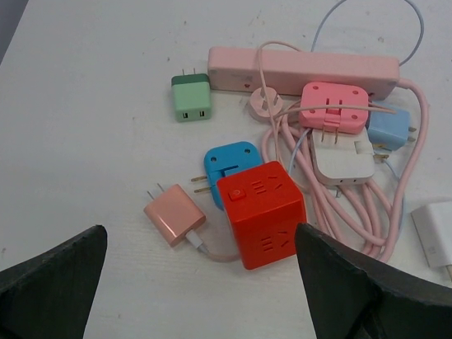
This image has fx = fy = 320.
On a round trip from its current spot to the pink adapter at (317, 94) and back, does the gripper's outbound leg head left in the camera view?
Answer:
No.
Which of the gripper's sides, right or left, faces away from the pink adapter at (317, 94) from the wrist camera's view?
Answer:
Left.
In standard image coordinates, is the x value of the white adapter at (342, 156) less than half the image width?
Answer:
No.
